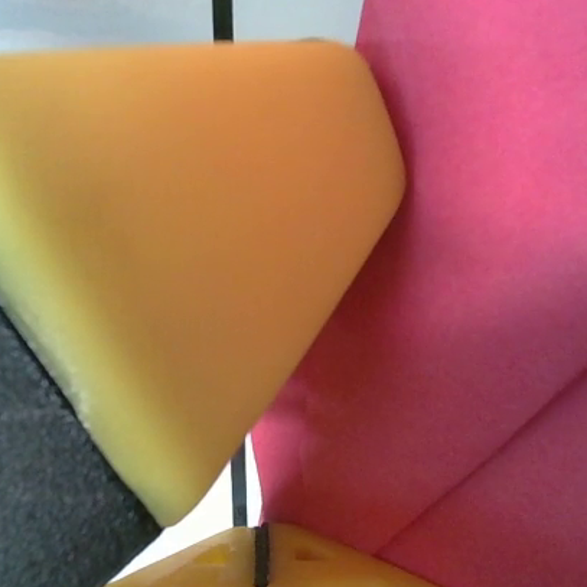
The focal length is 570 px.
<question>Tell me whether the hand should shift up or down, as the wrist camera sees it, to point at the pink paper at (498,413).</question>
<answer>In the camera picture, the jaws need to travel toward the pink paper at (498,413) by going up.</answer>
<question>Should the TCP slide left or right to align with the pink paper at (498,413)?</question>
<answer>The side of the gripper that the pink paper at (498,413) is on is the right.</answer>
